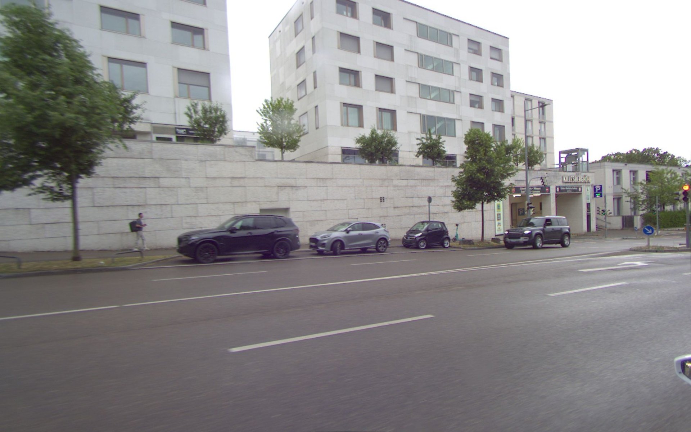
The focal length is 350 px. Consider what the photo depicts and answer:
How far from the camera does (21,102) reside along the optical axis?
10187 millimetres

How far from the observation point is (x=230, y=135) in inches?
1007

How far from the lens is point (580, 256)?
13347 millimetres

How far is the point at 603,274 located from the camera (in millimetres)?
9328

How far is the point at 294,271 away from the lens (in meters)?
10.2

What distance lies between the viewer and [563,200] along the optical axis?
146 ft

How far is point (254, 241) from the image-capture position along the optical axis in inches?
560

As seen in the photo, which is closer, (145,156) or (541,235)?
(145,156)

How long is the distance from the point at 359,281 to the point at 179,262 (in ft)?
25.0

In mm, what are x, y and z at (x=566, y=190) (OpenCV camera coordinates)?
(27146, -3285, 44009)

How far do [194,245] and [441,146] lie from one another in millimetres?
29624

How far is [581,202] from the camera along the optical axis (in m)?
43.1

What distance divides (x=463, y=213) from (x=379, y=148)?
33.1 ft

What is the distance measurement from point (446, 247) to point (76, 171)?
17271 millimetres

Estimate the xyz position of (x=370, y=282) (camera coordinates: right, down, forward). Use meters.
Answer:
(0.54, 1.45, 8.44)

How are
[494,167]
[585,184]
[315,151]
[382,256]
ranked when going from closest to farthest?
[382,256], [494,167], [315,151], [585,184]

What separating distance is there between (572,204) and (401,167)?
92.8 feet

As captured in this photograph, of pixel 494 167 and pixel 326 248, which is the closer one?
pixel 326 248

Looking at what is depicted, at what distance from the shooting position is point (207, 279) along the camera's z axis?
28.4 feet

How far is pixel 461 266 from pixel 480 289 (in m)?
3.49

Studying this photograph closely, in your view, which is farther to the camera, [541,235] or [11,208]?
[541,235]

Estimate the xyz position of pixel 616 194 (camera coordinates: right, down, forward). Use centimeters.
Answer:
(3715, -315, 4899)

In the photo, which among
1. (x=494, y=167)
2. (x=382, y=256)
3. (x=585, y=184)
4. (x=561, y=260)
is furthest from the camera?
(x=585, y=184)
